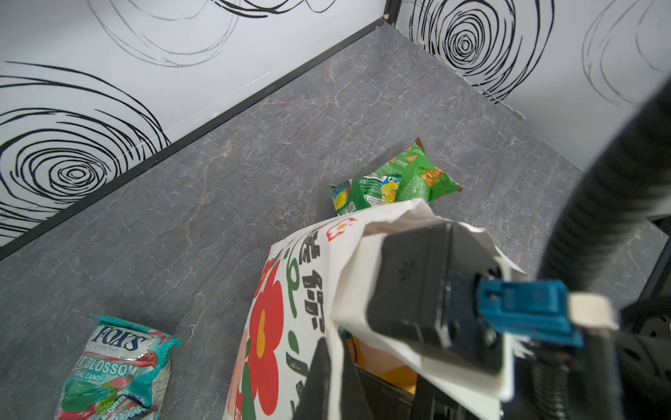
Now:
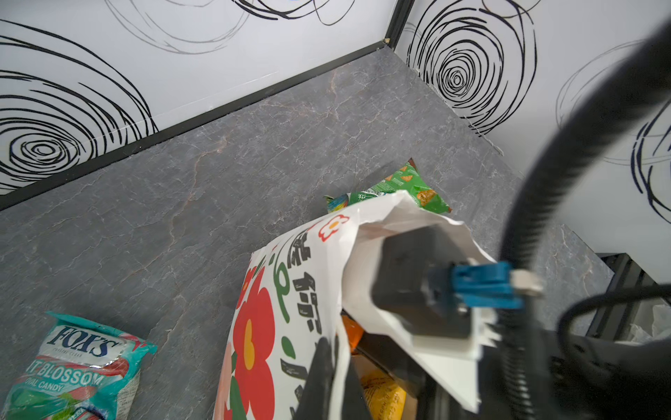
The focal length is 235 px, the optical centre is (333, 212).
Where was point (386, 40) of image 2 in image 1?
[385, 16]
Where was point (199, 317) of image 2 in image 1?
[218, 312]
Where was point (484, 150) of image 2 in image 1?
[501, 117]
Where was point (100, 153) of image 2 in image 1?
[123, 171]
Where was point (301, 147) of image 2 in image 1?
[303, 141]
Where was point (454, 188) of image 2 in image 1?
[467, 162]
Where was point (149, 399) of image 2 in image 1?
[181, 387]
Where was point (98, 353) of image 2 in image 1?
[130, 347]
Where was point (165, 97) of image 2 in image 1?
[172, 111]
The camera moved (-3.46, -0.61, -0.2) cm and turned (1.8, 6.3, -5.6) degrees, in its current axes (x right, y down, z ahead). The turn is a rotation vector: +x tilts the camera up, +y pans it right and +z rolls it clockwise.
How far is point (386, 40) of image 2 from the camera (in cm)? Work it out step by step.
In image 1: (385, 16)
Lens distortion: small, but non-square pixels can throw off triangulation
Estimated depth ~ 65.3 cm
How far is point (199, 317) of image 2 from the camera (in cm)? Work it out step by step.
In image 1: (218, 312)
Lens distortion: small, but non-square pixels can throw off triangulation
Estimated depth ~ 32.0 cm
